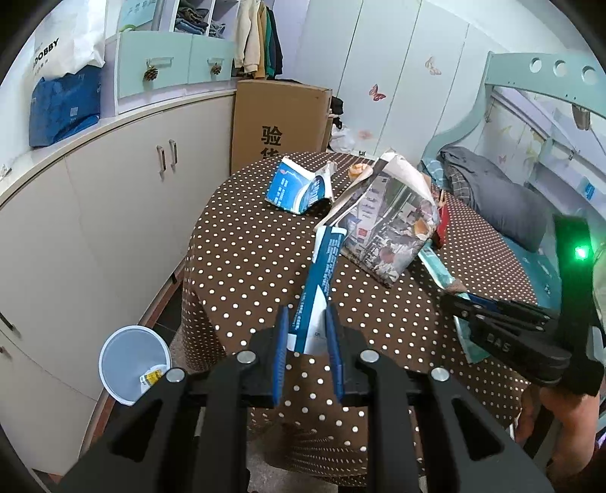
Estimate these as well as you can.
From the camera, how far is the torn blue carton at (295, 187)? 11.8 in
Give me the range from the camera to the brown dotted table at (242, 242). 9.0 in
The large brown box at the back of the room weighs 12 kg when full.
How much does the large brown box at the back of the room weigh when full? It weighs 12 kg when full.
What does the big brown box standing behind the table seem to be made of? It seems to be made of cardboard.
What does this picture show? A gripper holds a blue and white packet over a cloth-covered table in a cluttered room, while a hand holds another black device at the right.
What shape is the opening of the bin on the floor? The bin's opening is round.
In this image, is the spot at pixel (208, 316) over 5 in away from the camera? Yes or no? Yes
